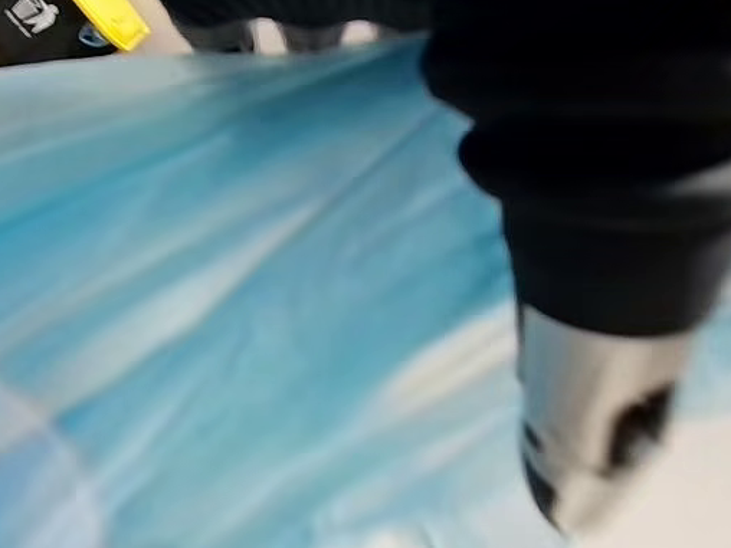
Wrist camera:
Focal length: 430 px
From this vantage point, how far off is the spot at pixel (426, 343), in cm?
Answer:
Approx. 15.5cm
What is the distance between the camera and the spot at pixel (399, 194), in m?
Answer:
Approx. 0.143m
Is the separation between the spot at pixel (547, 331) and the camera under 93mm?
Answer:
Yes
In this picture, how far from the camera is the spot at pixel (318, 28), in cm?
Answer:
Approx. 6.9cm
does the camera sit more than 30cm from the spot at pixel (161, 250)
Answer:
No
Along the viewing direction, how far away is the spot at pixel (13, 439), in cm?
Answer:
Approx. 13.5cm
